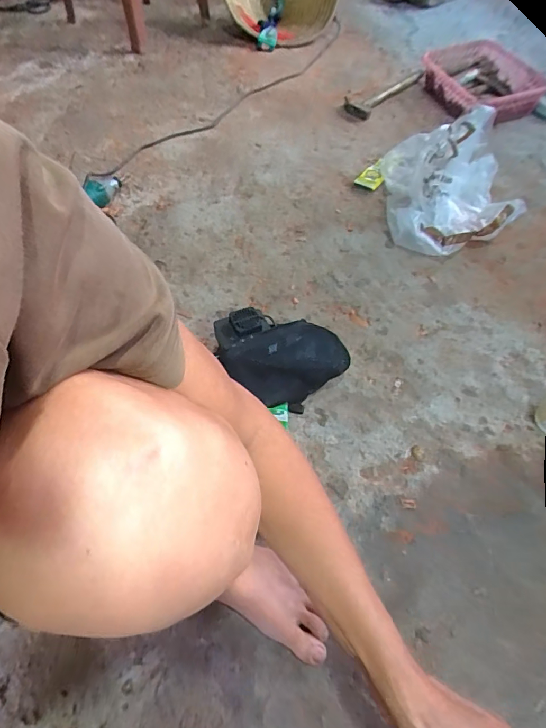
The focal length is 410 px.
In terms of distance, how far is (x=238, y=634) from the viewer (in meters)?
0.469

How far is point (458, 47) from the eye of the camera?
1.062 meters

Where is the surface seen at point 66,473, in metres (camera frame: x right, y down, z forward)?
(-0.061, 0.032, 0.121)

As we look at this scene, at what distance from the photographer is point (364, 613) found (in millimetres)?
299

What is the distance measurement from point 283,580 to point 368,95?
4.033ft

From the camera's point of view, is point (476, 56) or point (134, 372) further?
point (476, 56)

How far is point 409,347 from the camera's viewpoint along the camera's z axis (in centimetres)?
68.6

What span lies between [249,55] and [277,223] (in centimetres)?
78.9

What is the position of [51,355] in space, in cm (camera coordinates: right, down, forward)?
(-7.3, -0.3, 13.5)

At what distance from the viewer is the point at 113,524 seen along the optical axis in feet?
0.391

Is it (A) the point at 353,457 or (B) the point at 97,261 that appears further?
(A) the point at 353,457

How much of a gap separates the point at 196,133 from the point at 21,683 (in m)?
1.116

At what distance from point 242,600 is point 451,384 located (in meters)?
0.429

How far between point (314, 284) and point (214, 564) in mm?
672

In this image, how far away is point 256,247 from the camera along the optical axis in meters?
0.833

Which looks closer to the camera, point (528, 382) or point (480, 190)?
point (528, 382)

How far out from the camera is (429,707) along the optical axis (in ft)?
0.911

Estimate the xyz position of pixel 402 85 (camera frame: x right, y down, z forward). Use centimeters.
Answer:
(35.4, -76.0, 112.2)

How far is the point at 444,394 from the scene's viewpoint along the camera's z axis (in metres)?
0.631

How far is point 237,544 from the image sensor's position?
0.525ft

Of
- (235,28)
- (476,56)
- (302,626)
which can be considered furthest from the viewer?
(235,28)

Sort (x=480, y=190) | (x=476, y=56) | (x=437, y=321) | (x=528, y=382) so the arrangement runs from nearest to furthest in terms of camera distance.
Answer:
(x=528, y=382), (x=437, y=321), (x=480, y=190), (x=476, y=56)

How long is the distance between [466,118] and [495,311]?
380mm
